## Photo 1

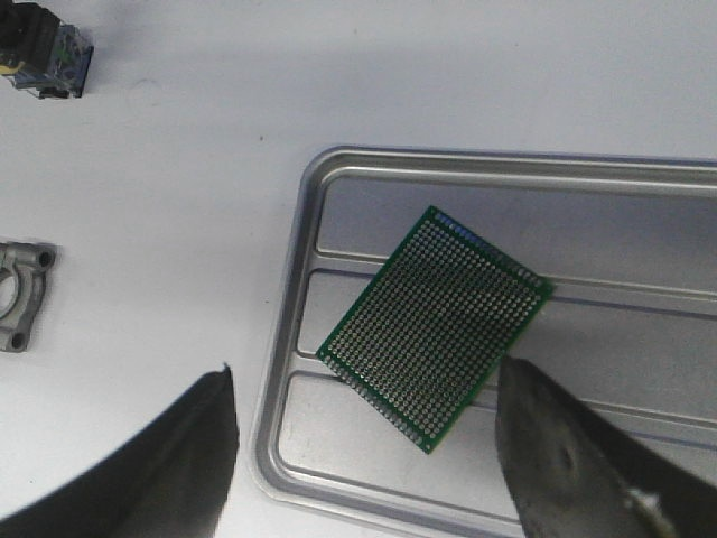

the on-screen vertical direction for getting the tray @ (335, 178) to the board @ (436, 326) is down
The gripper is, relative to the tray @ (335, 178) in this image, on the right.
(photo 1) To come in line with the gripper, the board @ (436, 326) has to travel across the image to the left.
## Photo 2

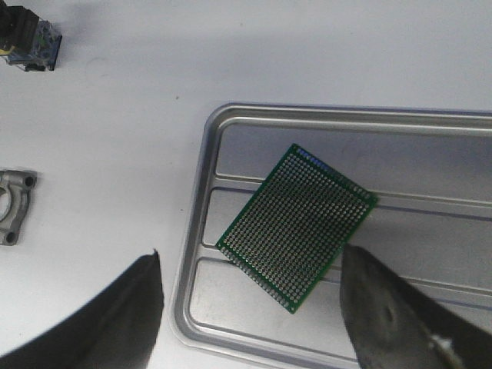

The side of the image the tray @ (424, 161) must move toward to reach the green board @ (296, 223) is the left.
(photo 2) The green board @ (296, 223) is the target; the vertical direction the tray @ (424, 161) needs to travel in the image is down.
